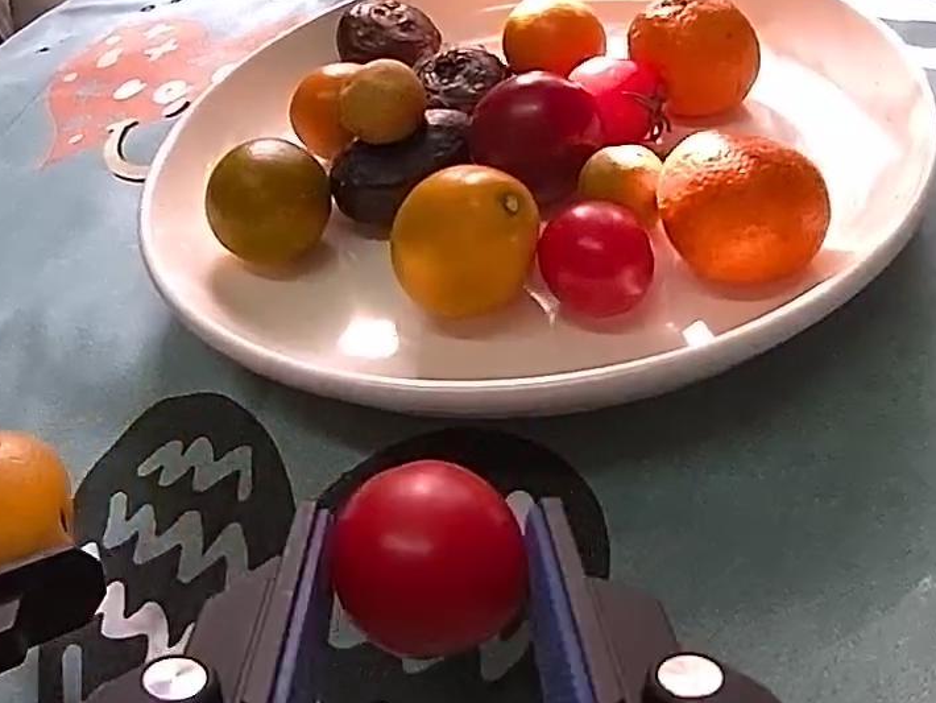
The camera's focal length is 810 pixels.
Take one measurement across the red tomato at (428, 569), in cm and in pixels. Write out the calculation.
Physical span ≈ 3.0 cm
Edges: (428, 459), (428, 658)
Span in the image = 658 − 459 = 199 px
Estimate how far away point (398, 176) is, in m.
0.233
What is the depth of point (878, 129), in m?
0.221
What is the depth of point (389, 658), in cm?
16.0
